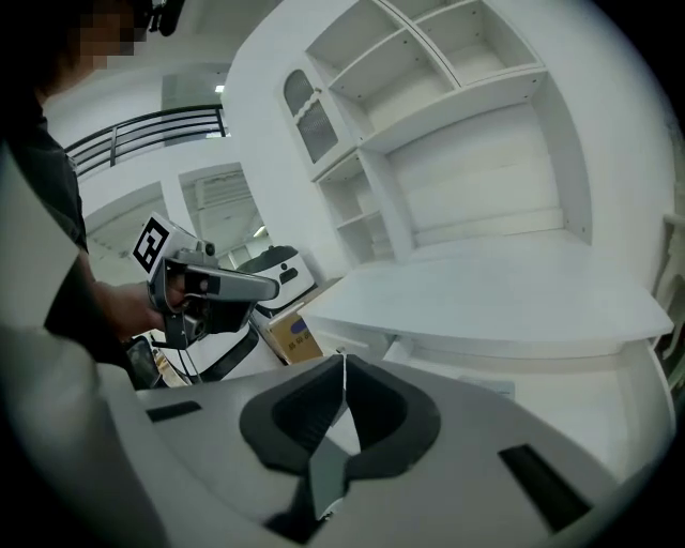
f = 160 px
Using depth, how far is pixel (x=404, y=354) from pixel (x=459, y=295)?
19.4 cm

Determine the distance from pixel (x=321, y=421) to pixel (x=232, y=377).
99.8 cm

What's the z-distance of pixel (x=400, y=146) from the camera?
61.6 cm

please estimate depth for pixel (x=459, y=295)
32.9 cm

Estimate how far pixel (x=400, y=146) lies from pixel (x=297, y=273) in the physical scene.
108.1 cm

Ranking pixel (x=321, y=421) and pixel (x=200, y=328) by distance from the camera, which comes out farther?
Pixel (x=200, y=328)

